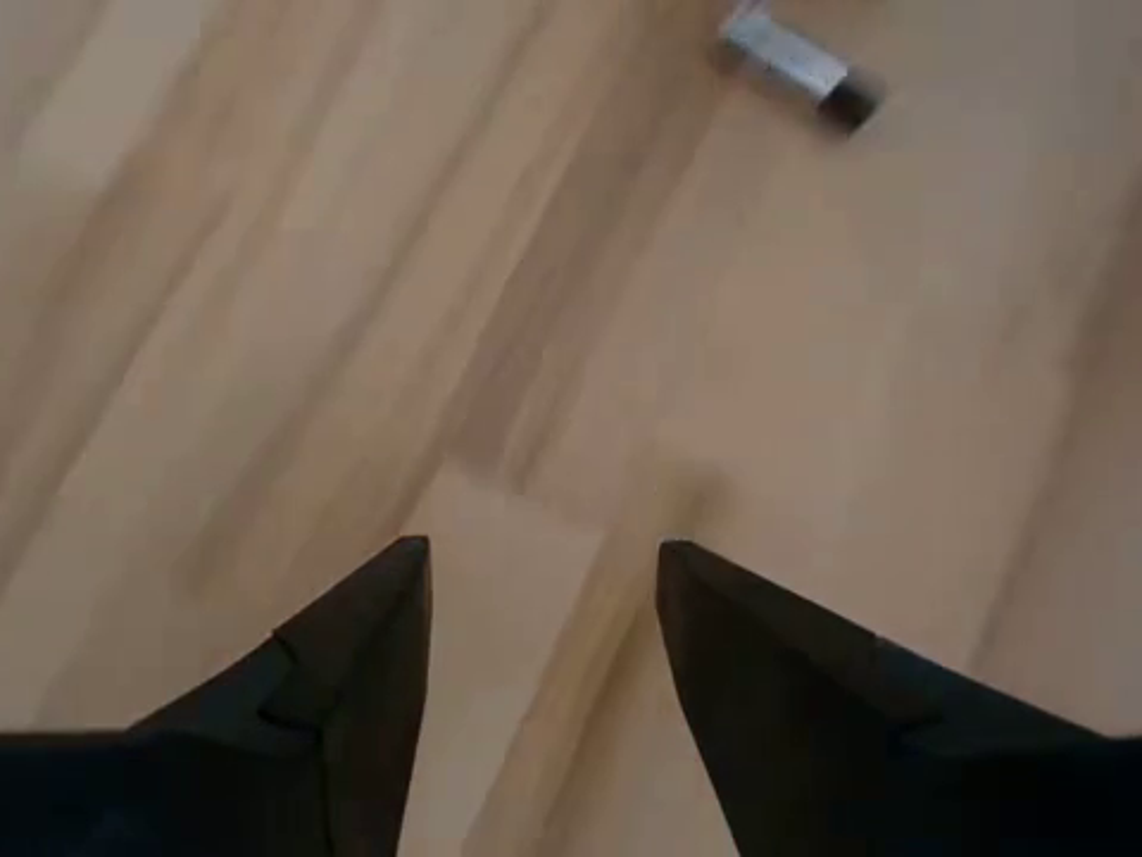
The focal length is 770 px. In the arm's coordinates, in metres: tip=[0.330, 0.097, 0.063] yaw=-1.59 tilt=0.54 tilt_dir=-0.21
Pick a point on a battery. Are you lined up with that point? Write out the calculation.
Battery: at (800, 67)
Spot straight below the gripper: (486, 574)
Error right in the image ≈ 0.080 m
Error up in the image ≈ 0.126 m
Image right, in the arm's axes = (cos(yaw), sin(yaw)) = (cos(-1.59), sin(-1.59)) = (-0.019, -1.000)
Image up, in the arm's axes = (-sin(yaw), cos(yaw)) = (1.000, -0.019)
Move = error right · image right + error up · image up = 0.080 · (-0.019, -1.000) + 0.126 · (1.000, -0.019) = (0.124, -0.082) m
New position = tip + move = (0.330, 0.097) + (0.124, -0.082) = (0.454, 0.015) m
Length of the move = √(0.124² + (-0.082)²) = 0.149 m
Lined up (within 0.02 m)? 0.149 ≥ 0.02, so no
